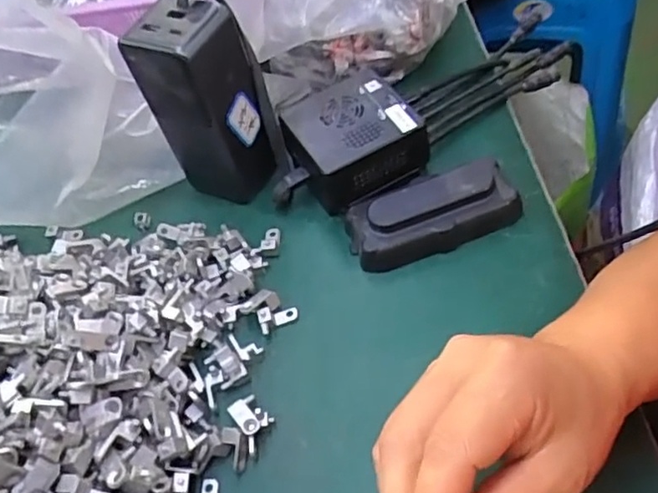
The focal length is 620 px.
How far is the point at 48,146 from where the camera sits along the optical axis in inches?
17.19

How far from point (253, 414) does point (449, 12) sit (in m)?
0.350

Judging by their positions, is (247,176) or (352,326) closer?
(352,326)

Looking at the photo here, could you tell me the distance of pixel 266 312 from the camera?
0.377m

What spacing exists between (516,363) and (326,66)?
31.2 centimetres

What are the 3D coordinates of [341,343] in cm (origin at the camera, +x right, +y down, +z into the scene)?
(0.8, 5.8, 37.0)

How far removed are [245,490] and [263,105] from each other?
245 millimetres

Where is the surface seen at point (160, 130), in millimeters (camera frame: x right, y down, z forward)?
(-115, -79, 426)

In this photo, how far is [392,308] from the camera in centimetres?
38.0

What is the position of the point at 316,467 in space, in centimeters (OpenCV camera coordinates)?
(-0.7, 11.7, 32.7)

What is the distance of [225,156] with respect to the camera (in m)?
0.416

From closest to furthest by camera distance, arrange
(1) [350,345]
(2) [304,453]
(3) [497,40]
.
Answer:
(2) [304,453]
(1) [350,345]
(3) [497,40]

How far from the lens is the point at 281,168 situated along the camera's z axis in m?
0.454

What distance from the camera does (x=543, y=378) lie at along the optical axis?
0.216 metres

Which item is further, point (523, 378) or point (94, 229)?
point (94, 229)

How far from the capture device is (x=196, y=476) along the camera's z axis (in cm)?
32.8

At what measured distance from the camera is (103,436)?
30.5cm

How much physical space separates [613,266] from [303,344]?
0.595ft

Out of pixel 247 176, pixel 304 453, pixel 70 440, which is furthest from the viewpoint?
pixel 247 176

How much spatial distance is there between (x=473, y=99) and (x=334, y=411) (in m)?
0.250

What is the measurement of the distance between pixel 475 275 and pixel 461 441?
0.190m

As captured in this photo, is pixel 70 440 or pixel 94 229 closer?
pixel 70 440

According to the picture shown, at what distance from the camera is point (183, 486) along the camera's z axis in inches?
12.51
